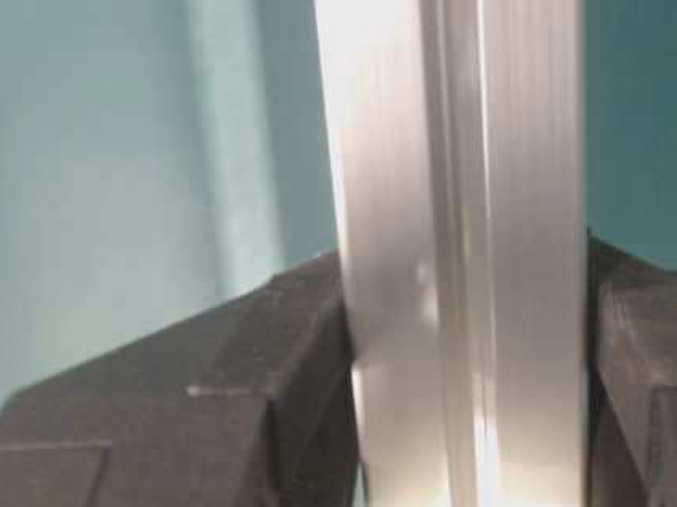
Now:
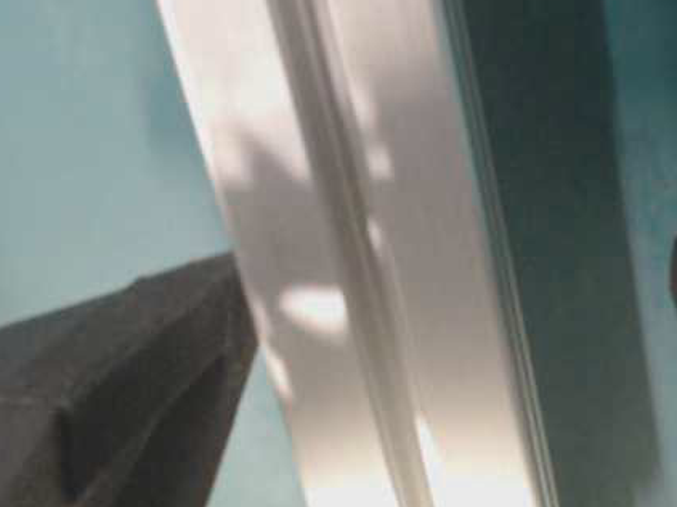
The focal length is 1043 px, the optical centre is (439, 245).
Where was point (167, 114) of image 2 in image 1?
[173, 22]
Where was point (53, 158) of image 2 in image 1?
[80, 40]
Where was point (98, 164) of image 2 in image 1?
[114, 51]
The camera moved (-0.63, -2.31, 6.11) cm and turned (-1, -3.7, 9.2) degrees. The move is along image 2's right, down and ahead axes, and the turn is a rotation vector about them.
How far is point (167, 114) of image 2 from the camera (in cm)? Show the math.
In image 1: (173, 22)
Lens distortion: small
Corrected for the turn = (173, 22) rotated by (1, 3.7, -9.2) degrees = (210, 46)
Disparity in y = 46 - 114 = -68 px
Pixels from centre = 46 - 245 = -199 px
Depth = (focal length * move down - pixels from centre * move ahead) / disparity = (1043 * (-2.31) - (-199) * 6.11) / (-68) = (-2409.33 - (-1215.89)) / (-68) = -1193.44 / (-68) = 17.6 cm
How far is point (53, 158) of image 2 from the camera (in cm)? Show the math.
In image 1: (80, 40)
Lens distortion: small
Corrected for the turn = (80, 40) rotated by (1, 3.7, -9.2) degrees = (124, 79)
Disparity in y = 79 - 158 = -79 px
Pixels from centre = 79 - 245 = -166 px
Depth = (focal length * move down - pixels from centre * move ahead) / disparity = (1043 * (-2.31) - (-166) * 6.11) / (-79) = (-2409.33 - (-1014.26)) / (-79) = -1395.07 / (-79) = 17.7 cm
